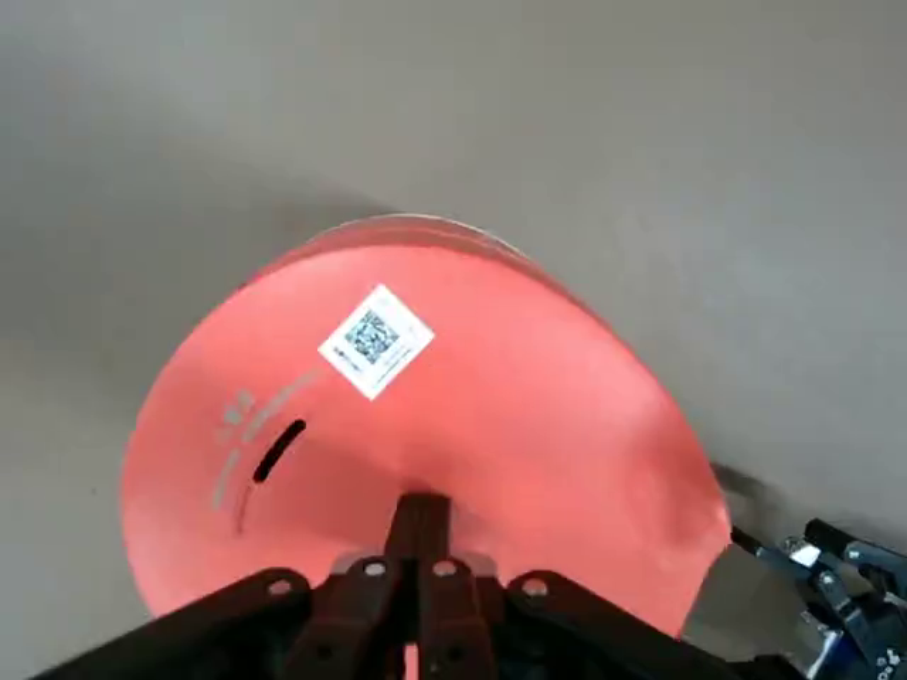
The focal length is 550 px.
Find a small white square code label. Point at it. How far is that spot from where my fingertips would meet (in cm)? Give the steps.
Where the fingertips would meet: pixel (426, 526), depth ≈ 15.6 cm
Small white square code label: pixel (376, 339), depth ≈ 14.5 cm
Forward = object depth - fingertip depth = 14.5 - 15.6 = -1.1 cm
Right of the fingertips ≈ -1.3 cm
Down from the fingertips ≈ -5.3 cm
Total distance = √(forward² + right² + down²) = √((-1.1)² + (-1.3)² + (-5.3)²) = 5.6 cm
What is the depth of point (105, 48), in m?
0.290
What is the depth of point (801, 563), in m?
0.351
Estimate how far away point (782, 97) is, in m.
0.314
